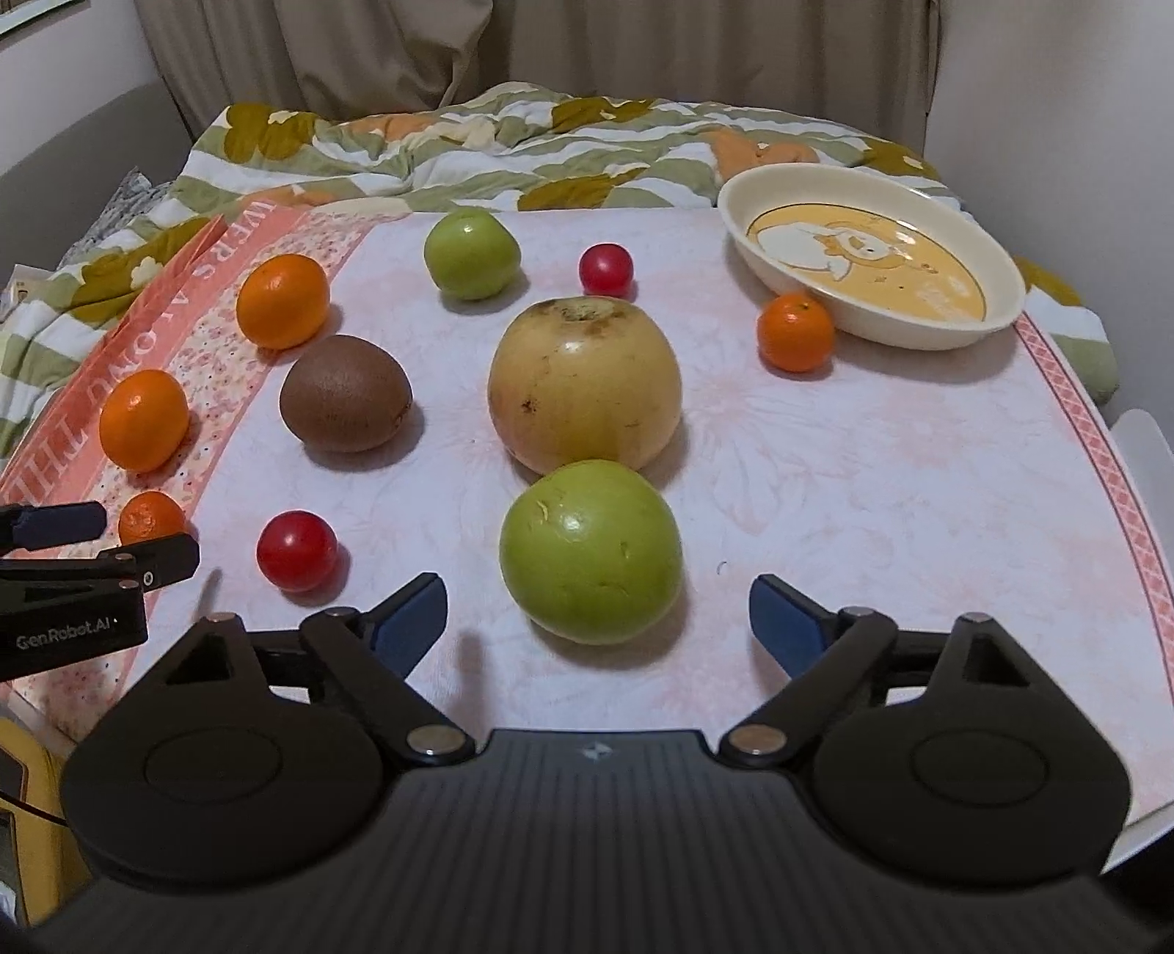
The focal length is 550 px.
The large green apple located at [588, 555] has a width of 51mm.
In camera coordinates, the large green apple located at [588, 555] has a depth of 143mm.
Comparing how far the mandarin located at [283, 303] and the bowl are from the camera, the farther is the bowl.
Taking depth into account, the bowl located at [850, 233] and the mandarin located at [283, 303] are 360mm apart.
